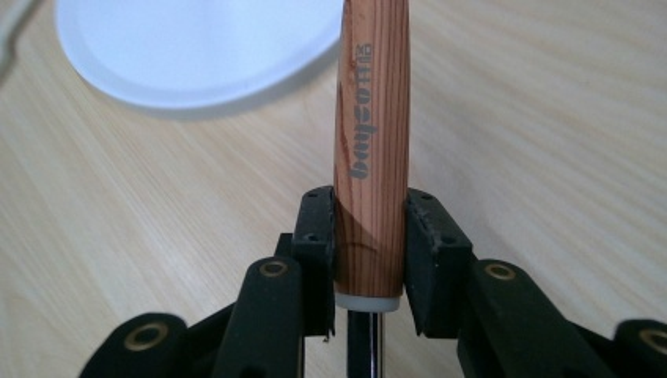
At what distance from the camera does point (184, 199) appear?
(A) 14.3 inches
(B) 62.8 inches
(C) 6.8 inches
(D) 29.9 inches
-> (C)
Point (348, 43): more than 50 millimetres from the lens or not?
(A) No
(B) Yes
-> (B)
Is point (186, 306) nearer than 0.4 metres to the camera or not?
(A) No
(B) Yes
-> (B)
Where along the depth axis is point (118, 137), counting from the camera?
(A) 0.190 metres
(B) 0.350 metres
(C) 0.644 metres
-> (A)
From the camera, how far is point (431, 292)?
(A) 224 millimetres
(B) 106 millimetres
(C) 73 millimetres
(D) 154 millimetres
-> (C)
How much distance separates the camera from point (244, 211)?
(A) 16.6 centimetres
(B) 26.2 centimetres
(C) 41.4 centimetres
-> (A)
